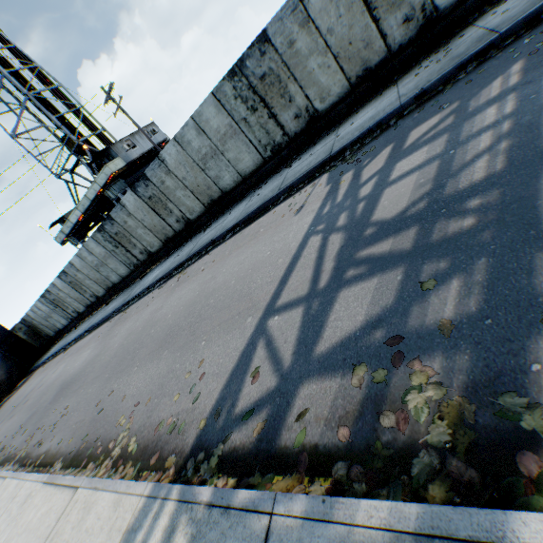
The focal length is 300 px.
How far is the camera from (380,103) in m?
8.29

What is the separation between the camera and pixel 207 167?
12432mm

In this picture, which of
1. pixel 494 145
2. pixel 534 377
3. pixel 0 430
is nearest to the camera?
pixel 534 377

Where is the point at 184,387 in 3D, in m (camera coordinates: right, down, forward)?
(-1.34, 1.80, 4.60)

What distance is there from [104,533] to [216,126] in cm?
1151

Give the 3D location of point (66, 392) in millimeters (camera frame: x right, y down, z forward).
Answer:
(-7113, 4190, 10198)

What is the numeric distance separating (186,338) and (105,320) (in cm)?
1289

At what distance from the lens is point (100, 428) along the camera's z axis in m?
5.73

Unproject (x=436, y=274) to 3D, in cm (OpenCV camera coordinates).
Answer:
(154, 3, 288)

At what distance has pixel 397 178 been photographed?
4.90 metres

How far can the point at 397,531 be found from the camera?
150 cm

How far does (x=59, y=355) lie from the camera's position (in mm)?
19935

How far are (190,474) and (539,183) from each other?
4429 mm

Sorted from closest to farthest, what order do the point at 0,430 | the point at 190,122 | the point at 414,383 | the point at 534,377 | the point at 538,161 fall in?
the point at 534,377 → the point at 414,383 → the point at 538,161 → the point at 190,122 → the point at 0,430

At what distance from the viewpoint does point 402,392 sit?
7.37 ft

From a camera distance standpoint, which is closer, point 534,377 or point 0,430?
point 534,377

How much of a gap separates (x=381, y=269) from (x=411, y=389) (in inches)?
61.2

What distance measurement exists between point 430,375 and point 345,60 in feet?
32.2

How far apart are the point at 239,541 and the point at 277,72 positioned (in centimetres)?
1118

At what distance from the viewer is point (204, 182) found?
1288 cm

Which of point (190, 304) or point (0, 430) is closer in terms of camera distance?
point (190, 304)

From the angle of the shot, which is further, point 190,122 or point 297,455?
point 190,122

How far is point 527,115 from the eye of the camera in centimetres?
377
